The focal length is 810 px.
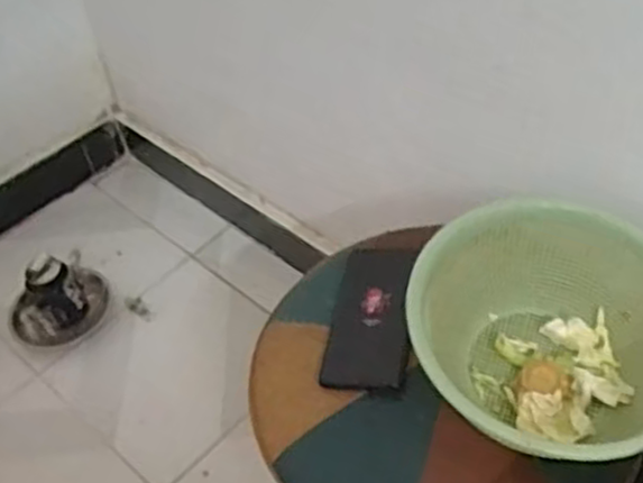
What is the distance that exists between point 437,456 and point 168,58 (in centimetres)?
91.9

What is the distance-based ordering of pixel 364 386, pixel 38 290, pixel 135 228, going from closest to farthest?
pixel 364 386, pixel 38 290, pixel 135 228

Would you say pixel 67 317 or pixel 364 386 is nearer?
pixel 364 386

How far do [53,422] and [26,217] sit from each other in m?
0.449

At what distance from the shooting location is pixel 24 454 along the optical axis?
1.148 m

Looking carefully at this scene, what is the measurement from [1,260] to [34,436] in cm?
38.8

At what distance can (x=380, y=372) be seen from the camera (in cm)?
71.1

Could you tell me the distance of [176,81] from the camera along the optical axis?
4.437 ft

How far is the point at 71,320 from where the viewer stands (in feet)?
4.140

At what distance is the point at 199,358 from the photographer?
1.218 m

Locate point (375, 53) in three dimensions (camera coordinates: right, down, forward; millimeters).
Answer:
(71, -246, 1058)

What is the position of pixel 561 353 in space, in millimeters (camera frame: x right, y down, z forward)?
(209, 97, 693)

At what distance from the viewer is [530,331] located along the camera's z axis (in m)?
0.710

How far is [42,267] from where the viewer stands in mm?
1231

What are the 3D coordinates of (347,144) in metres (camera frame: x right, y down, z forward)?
(0.036, -0.133, 1.107)

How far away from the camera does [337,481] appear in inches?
26.72

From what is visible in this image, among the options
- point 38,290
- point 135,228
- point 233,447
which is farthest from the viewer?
point 135,228

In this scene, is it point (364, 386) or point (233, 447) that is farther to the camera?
point (233, 447)

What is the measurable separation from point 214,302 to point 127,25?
494 millimetres

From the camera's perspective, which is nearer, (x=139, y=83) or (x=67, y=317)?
(x=67, y=317)

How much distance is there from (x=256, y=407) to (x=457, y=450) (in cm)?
19.0

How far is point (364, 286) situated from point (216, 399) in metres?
0.475

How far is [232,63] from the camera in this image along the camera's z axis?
1.330m
